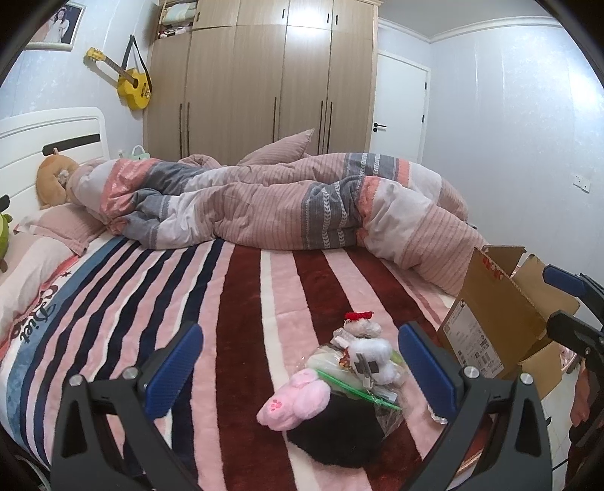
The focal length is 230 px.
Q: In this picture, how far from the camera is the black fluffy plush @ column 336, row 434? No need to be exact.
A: 18 centimeters
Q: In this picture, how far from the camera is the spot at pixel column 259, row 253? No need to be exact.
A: 57 centimeters
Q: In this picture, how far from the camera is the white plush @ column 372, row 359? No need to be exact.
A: 22 centimeters
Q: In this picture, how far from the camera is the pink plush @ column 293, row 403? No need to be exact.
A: 18 centimeters
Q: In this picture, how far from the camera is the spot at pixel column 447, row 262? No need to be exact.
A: 41 centimeters
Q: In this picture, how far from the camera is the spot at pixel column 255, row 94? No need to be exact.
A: 162 centimeters
